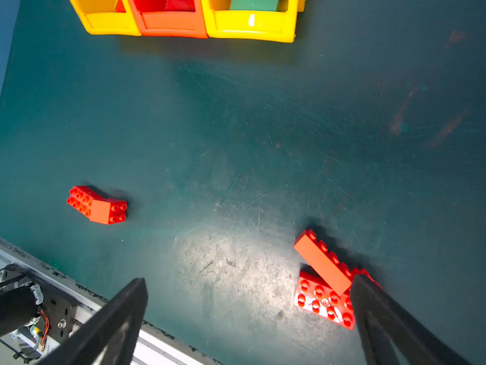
Would tapping the red lego at (316,298) from the right move it closer to the middle of the image?
a: no
b: yes
b
Hooking the red lego at (316,298) and towing it rightward across the picture would take it which way, toward the centre or away from the centre?
a: away from the centre
b: toward the centre
a
